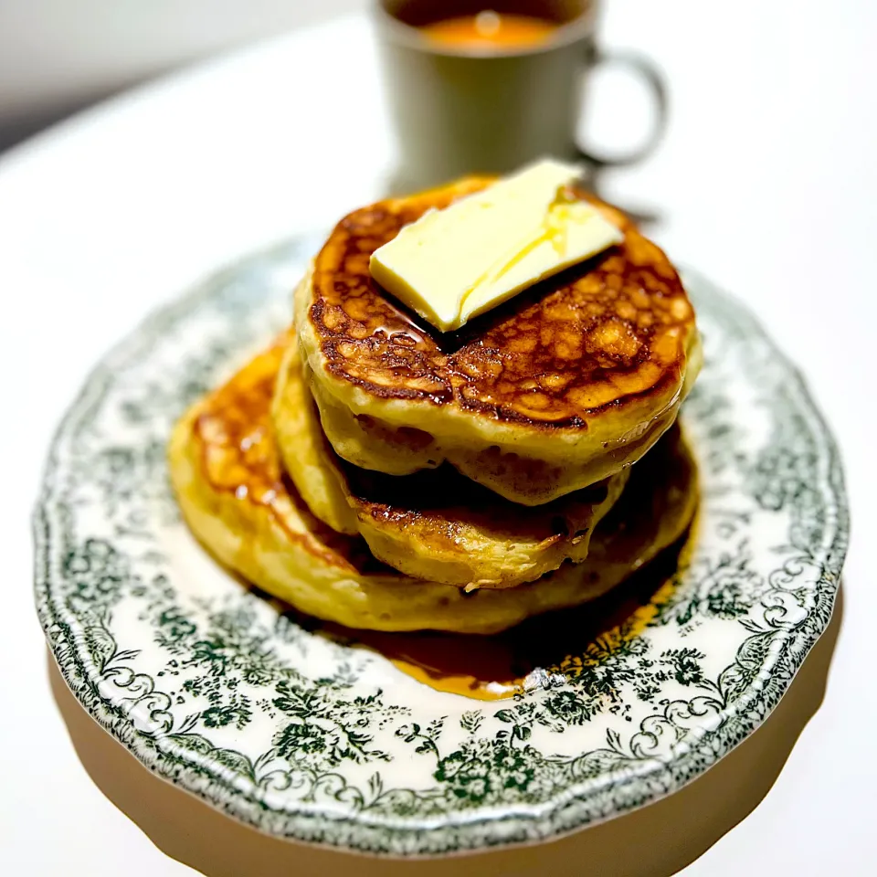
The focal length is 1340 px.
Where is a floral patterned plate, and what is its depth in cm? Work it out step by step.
Location: (353, 700)
Endpoints: (40, 607), (824, 623)
Size in pixels = sqrt((824 - 40)**2 + (623 - 607)**2) = 784 px
True size ~ 18.1 cm
Distance = focal length * true size / size in pixels = 1340 * 18.1 / 784 = 30.9 cm
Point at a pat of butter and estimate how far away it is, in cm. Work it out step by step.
Location: (491, 246)
Endpoints: (385, 288), (592, 206)
Size in pixels = sqrt((592 - 385)**2 + (288 - 206)**2) = 223 px
True size ~ 5.4 cm
Distance = focal length * true size / size in pixels = 1340 * 5.4 / 223 = 32.4 cm
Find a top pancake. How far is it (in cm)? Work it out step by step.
Location: (502, 359)
Endpoints: (300, 337), (694, 373)
Size in pixels = sqrt((694 - 300)**2 + (373 - 337)**2) = 396 px
True size ~ 9.1 cm
Distance = focal length * true size / size in pixels = 1340 * 9.1 / 396 = 30.8 cm
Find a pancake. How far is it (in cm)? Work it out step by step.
Location: (343, 565)
Endpoints: (179, 496), (650, 558)
Size in pixels = sqrt((650 - 179)**2 + (558 - 496)**2) = 475 px
True size ~ 11.7 cm
Distance = focal length * true size / size in pixels = 1340 * 11.7 / 475 = 33.0 cm
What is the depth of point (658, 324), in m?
0.321
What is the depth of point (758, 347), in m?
0.376
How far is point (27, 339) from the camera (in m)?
0.421
